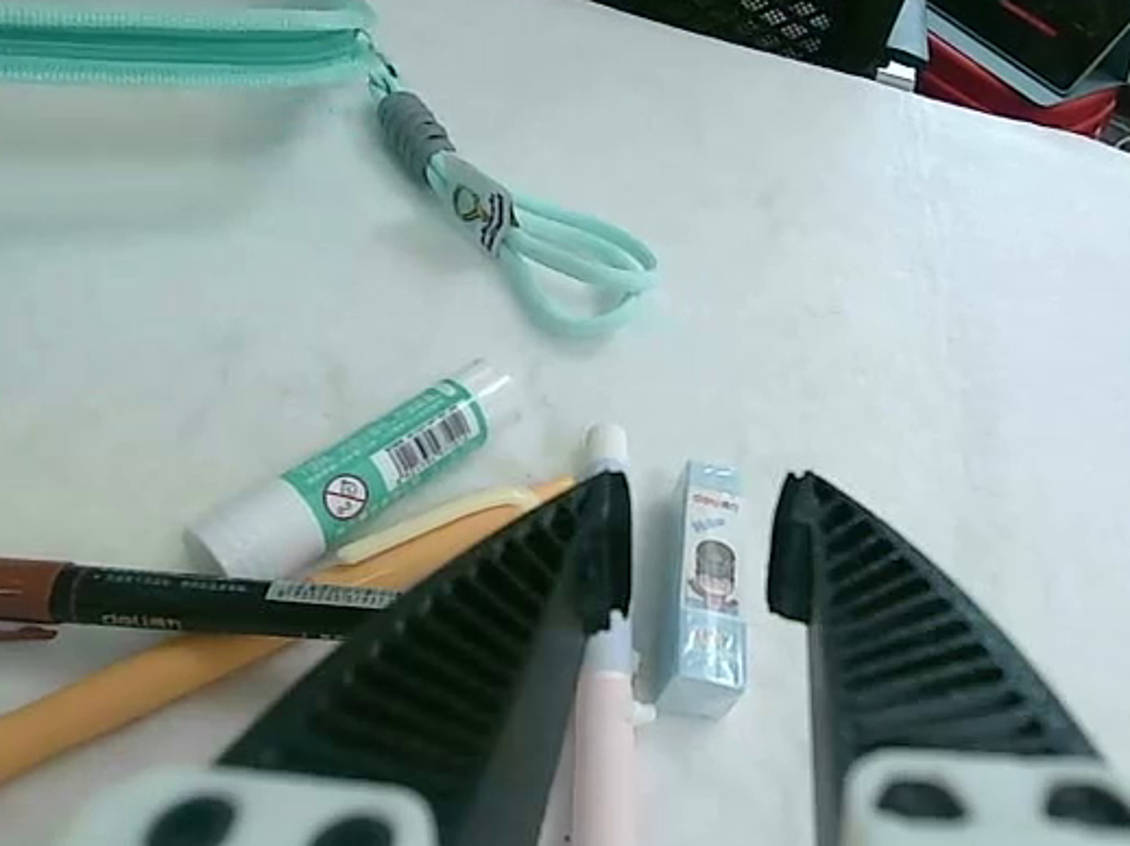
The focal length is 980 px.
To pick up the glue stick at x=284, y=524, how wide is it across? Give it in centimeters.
The glue stick at x=284, y=524: about 1.7 centimeters.
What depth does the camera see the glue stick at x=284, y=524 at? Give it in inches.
Estimated at 8.1 inches.
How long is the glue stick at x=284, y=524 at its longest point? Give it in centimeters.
My estimate is 7.4 centimeters.
